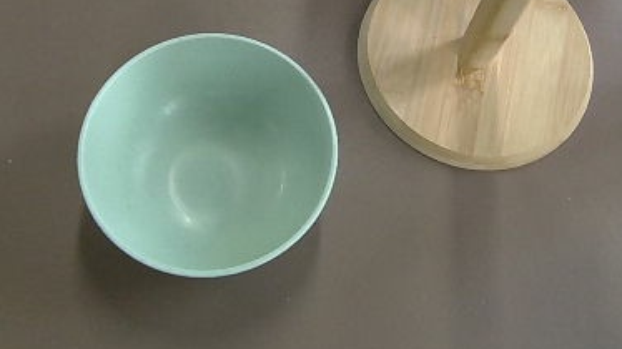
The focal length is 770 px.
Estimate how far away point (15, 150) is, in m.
0.451
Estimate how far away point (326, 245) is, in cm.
44.0
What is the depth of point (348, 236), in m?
0.443
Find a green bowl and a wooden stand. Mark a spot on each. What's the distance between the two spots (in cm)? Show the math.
Green bowl: pixel (208, 140), depth ≈ 44.7 cm
Wooden stand: pixel (474, 54), depth ≈ 46.1 cm
Offset in the image plane ≈ 16.6 cm
Depth offset = 46.1 - 44.7 = 1.4 cm
Total distance = sqrt(offset in the image plane^2 + depth offset^2) = sqrt(16.6^2 + 1.4^2) = 16.7 cm
